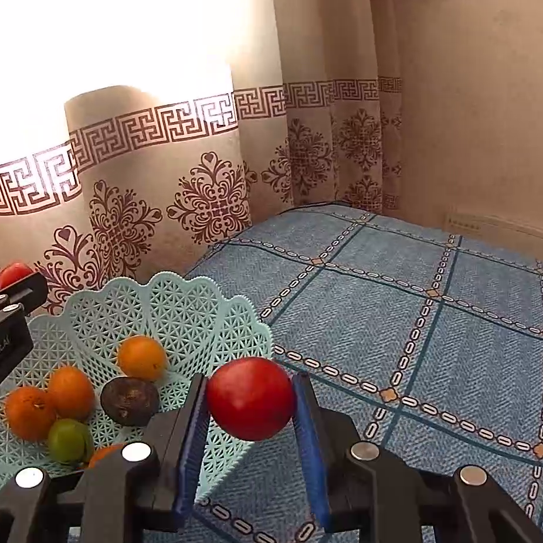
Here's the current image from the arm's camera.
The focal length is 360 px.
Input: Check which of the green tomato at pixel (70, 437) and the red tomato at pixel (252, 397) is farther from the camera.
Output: the green tomato
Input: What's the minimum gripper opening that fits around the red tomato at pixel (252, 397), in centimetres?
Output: 3 centimetres
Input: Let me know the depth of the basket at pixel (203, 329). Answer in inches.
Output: 11 inches
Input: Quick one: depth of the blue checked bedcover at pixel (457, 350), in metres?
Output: 0.26 metres
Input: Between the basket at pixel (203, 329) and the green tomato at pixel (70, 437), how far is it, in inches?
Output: 5 inches
